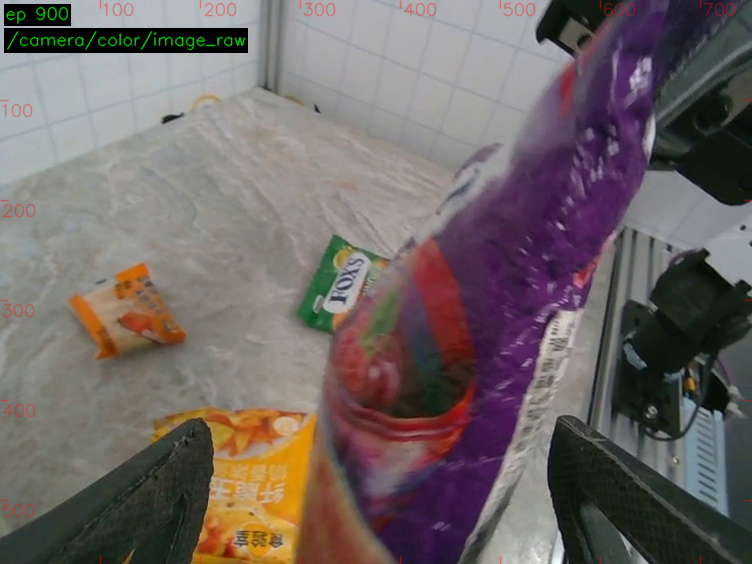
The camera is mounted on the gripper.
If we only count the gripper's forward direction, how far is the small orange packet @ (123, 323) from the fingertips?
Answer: ~28.0 cm.
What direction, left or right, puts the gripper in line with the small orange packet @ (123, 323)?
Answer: Left.
